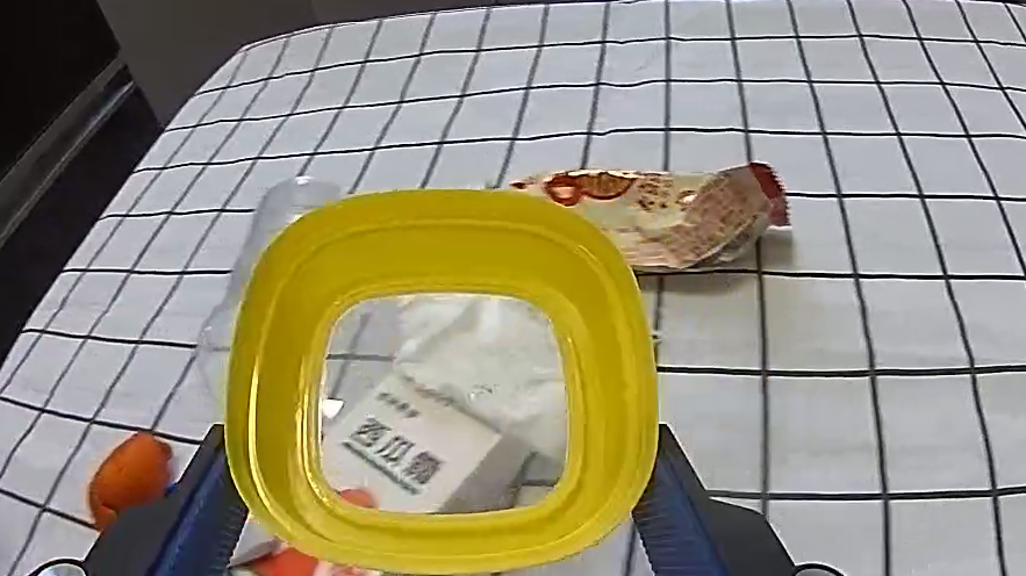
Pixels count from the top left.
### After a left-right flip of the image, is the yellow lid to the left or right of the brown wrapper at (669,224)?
right

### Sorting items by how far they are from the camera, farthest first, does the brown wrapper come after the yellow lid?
no

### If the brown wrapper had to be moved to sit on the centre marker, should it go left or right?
left

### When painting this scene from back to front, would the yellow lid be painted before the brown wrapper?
no

